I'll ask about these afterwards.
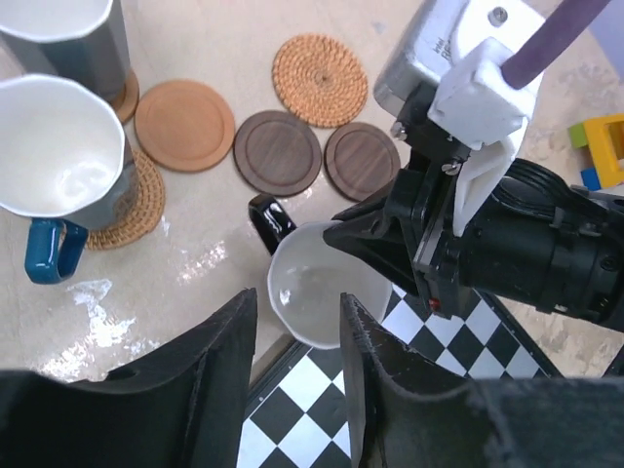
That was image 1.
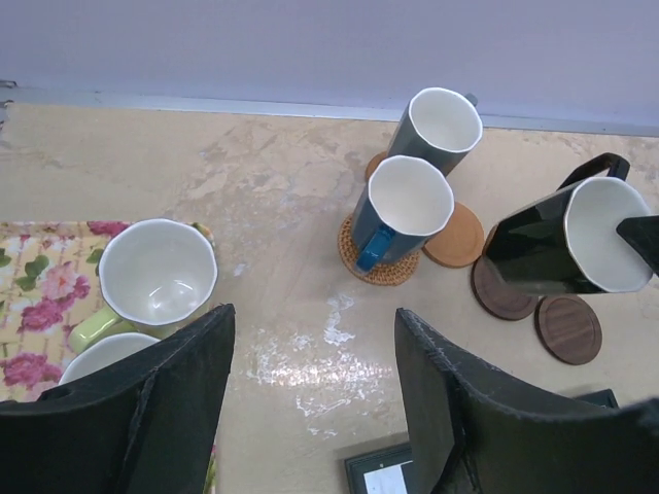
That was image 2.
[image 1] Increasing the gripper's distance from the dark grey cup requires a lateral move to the right.
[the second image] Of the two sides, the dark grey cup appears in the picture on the right.
